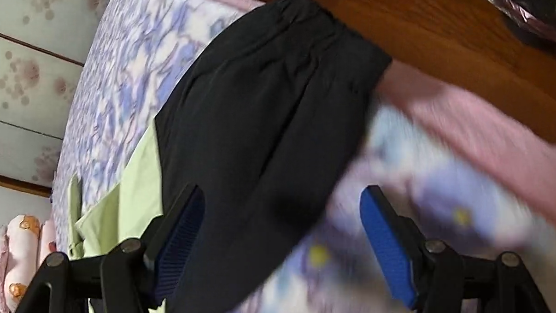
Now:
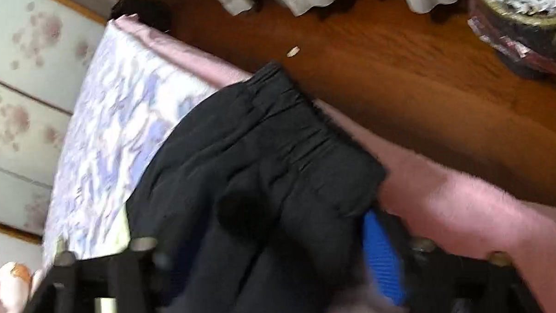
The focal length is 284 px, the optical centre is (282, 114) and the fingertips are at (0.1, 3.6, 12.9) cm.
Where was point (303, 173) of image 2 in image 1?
[322, 62]
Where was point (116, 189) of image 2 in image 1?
[141, 112]
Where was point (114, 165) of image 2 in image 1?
[140, 91]
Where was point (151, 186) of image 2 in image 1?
[187, 91]
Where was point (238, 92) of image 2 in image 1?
[268, 9]
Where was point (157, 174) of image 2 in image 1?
[193, 79]
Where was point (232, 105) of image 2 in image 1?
[263, 18]
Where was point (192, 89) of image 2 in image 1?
[223, 13]
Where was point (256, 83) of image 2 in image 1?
[284, 1]
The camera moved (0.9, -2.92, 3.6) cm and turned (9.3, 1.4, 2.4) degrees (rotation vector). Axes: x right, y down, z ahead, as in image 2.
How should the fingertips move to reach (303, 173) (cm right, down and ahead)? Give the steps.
In image 1: (322, 62)
Lens distortion: small
With the camera's turn undone = (322, 62) rotated by (-9.3, -1.4, -2.4) degrees = (313, 107)
Shift in y = 107 - 173 = -66 px
Pixels from centre = 107 - 114 = -7 px
Depth = (focal length * move down - pixels from centre * move ahead) / shift = (284 * (-2.92) - (-7) * 3.6) / (-66) = (-829.28 - (-25.2)) / (-66) = -804.08 / (-66) = 12.2 cm
Right of the camera = (x - centre x) * depth / focal length = (303 - 282) * 12.2 / 284 = 0.9 cm
Down from the camera = (y - centre y) * depth / focal length = (173 - 114) * 12.2 / 284 = 2.5 cm
Offset = (right, down, depth) - fingertips = (0.9, 2.5, 12.2) - (0.1, 3.6, 12.9) = (0.8, -1.1, -0.7) cm
Between the fingers? maybe
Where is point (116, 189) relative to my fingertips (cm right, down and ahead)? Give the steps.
In image 1: (141, 112)
Lens distortion: too large to triangulate
Estimated depth: about 28.1 cm
Right of the camera: about -19.3 cm
Down from the camera: about 8.7 cm
Offset = (right, down, depth) - fingertips = (-19.3, 8.7, 28.1) - (0.1, 3.6, 12.9) = (-19.4, 5.1, 15.2) cm
Between the fingers? no
